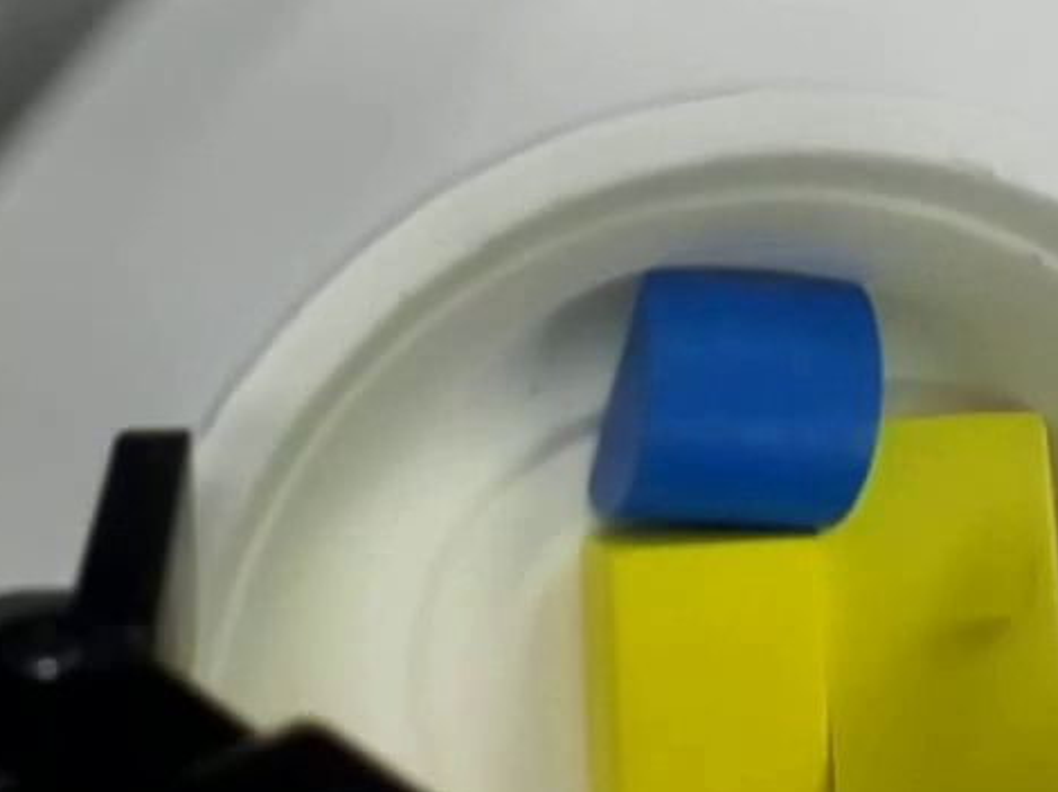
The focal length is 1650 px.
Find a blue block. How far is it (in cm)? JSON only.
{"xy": [734, 399], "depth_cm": 20.6}
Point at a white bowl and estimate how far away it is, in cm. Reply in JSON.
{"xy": [782, 136], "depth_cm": 18.4}
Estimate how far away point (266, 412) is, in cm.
18.7
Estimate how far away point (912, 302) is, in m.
0.21
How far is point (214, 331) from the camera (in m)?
0.23
